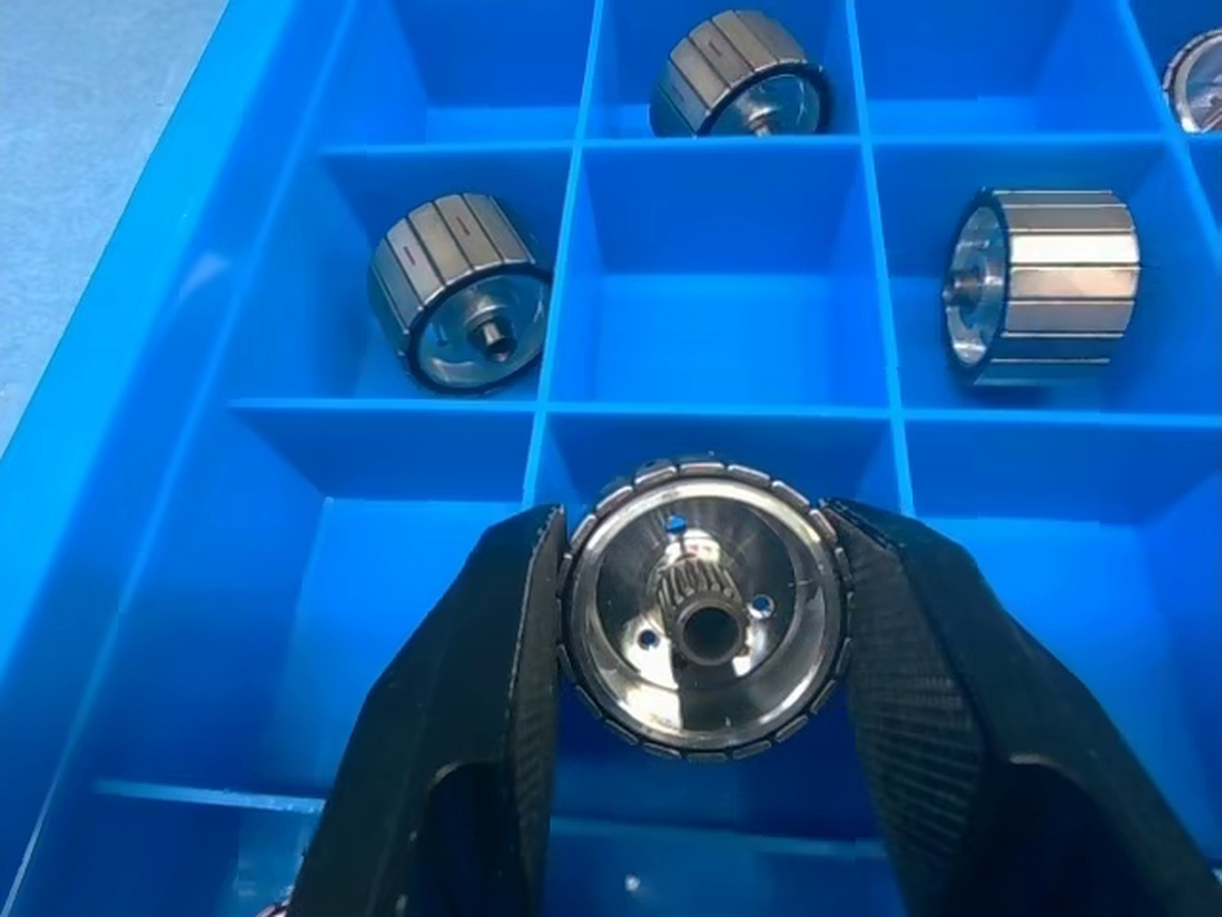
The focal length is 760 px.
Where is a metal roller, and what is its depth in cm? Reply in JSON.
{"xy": [1045, 266], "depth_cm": 12.2}
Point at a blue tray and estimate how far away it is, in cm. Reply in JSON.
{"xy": [197, 583], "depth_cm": 10.3}
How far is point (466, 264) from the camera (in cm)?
12.8
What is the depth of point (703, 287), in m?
0.159
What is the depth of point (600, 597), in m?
0.092
